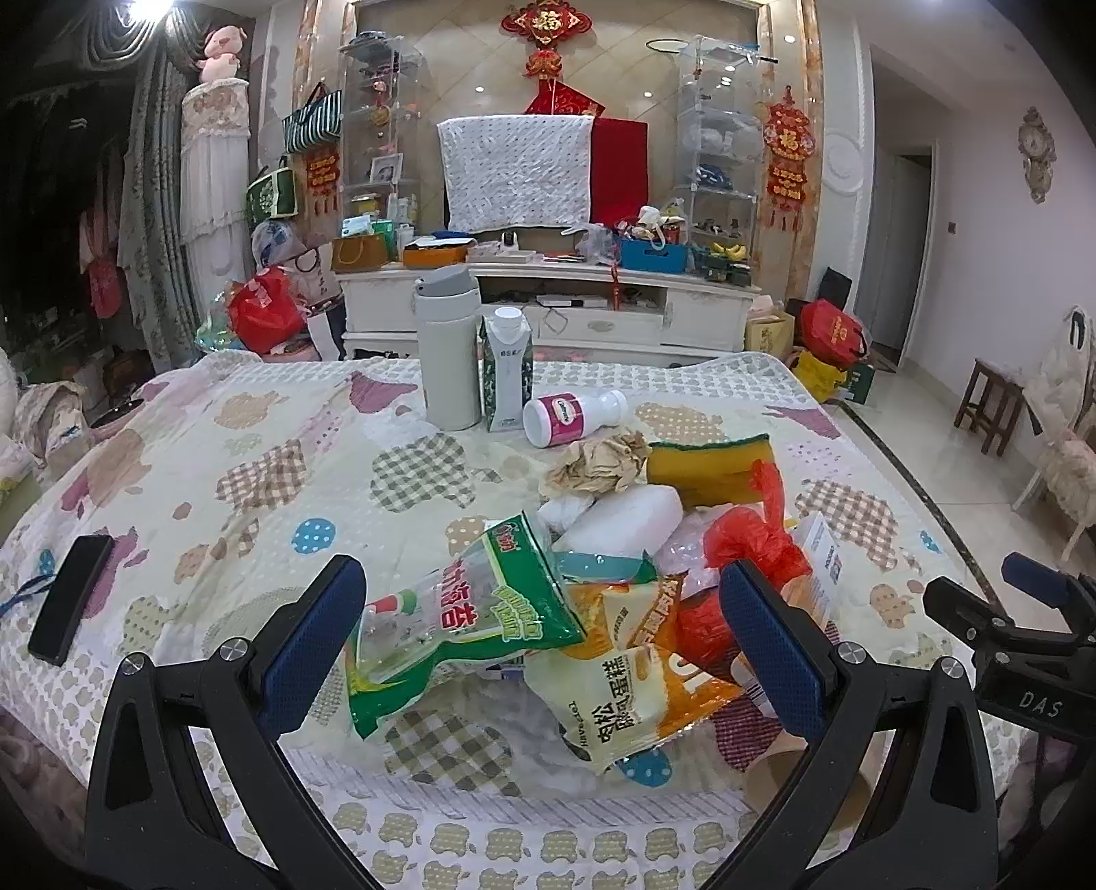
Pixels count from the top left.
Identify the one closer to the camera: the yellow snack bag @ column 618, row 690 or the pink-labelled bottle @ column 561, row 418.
The yellow snack bag.
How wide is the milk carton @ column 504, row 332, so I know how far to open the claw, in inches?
2.0 in.
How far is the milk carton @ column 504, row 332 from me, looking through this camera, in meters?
0.402 m.
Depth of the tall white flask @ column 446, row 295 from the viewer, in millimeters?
383 mm.
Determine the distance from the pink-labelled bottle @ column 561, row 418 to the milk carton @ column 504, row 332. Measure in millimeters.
102 mm.
